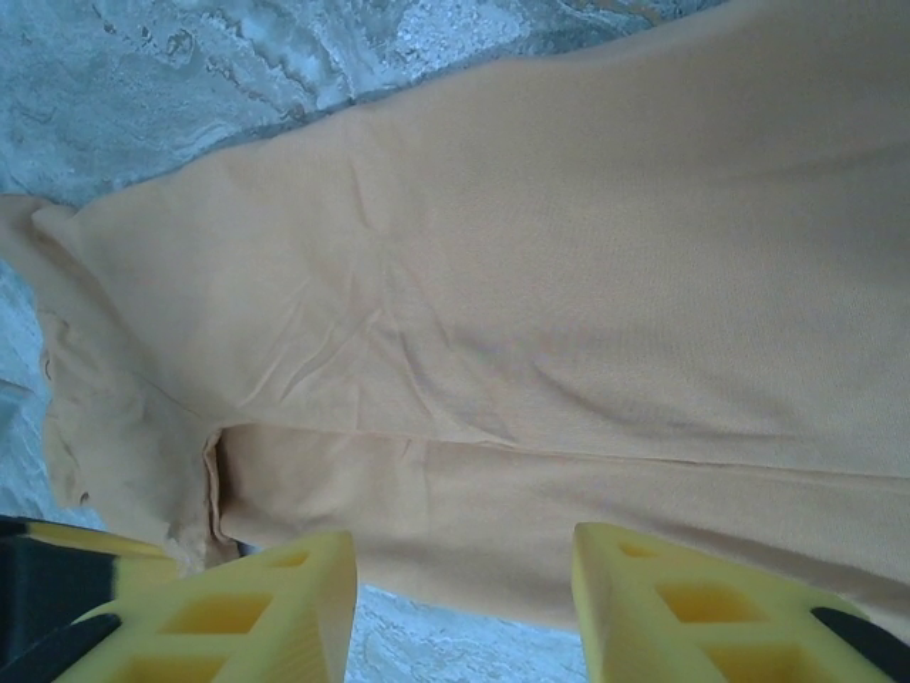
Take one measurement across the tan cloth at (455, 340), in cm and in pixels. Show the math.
Actual span ≈ 20.3 cm
Edge pixels: (455, 76), (455, 605)
Apparent span = 605 - 76 = 529 px
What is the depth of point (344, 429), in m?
0.246
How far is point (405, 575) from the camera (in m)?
0.241
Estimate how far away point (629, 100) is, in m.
0.161
